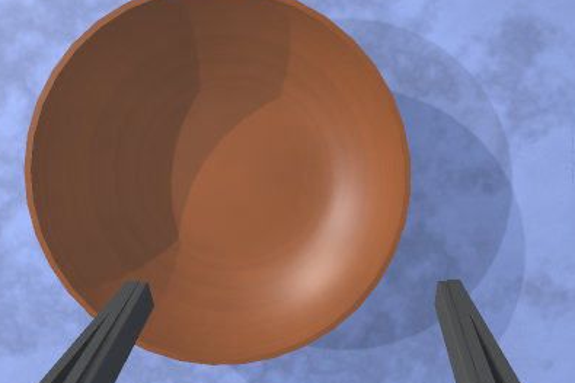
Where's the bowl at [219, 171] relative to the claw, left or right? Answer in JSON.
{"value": "left"}
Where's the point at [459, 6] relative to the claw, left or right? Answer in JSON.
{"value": "right"}
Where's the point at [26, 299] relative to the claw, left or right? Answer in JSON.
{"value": "left"}
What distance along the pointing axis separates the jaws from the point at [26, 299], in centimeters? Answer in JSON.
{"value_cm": 11.1}
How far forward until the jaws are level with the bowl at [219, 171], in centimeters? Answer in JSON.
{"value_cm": 13.8}
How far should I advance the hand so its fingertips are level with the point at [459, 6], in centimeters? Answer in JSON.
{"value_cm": 18.1}
